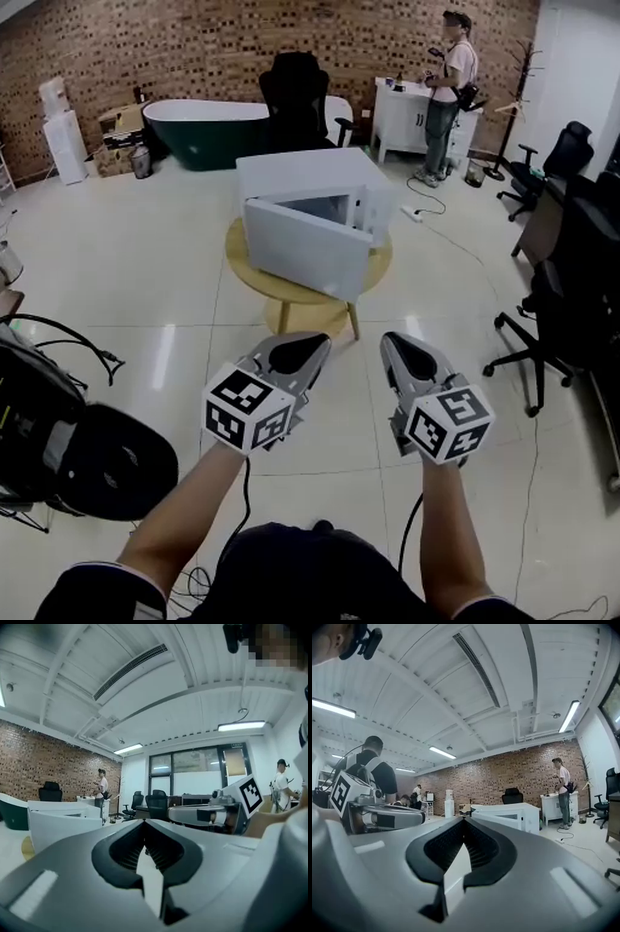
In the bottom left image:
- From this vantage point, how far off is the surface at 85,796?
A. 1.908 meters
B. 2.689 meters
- B
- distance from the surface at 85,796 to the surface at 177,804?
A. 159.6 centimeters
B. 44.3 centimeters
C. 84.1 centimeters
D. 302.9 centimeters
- D
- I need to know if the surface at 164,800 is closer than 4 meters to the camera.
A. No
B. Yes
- B
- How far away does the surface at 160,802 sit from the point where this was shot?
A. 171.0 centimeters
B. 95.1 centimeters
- A
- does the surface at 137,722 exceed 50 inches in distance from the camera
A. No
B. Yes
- B
